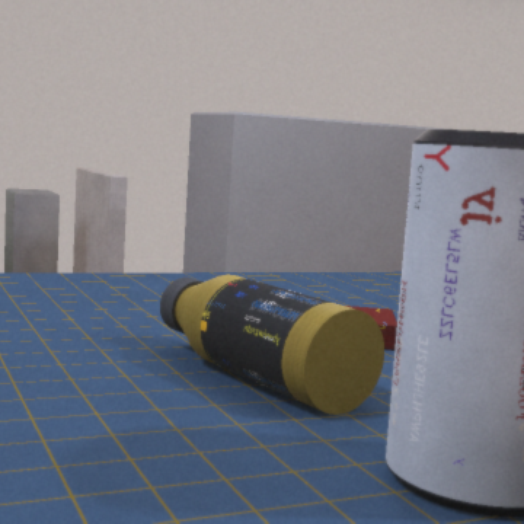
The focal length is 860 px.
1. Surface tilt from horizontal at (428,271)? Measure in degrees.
90 degrees.
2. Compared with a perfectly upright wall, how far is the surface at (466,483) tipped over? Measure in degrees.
0 degrees.
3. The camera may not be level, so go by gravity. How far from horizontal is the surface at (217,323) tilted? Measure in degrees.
78 degrees.
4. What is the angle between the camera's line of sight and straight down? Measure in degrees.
82 degrees.
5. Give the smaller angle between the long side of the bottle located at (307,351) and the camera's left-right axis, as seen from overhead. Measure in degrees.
54 degrees.
